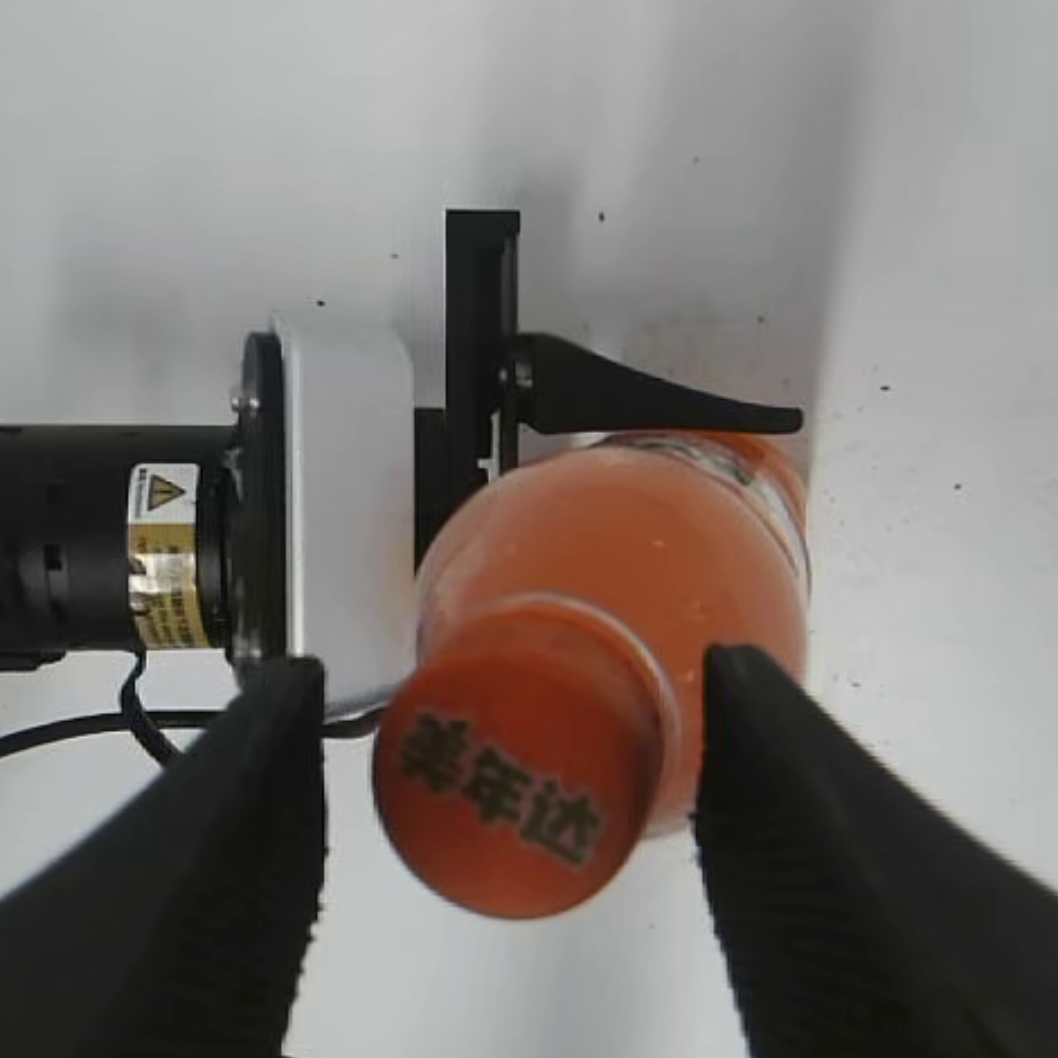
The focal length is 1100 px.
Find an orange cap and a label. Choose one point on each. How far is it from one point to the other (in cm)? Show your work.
Orange cap: pixel (516, 748), depth ≈ 10.9 cm
Label: pixel (163, 507), depth ≈ 24.8 cm
Difference across the image ≈ 8.3 cm
Depth difference = 24.8 − 10.9 = 13.9 cm
Distance = √(difference across the image² + depth difference²) = √(8.3² + 13.9²) = 16.2 cm
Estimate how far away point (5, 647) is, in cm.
26.0
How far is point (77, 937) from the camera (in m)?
0.070
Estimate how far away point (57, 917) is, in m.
0.072
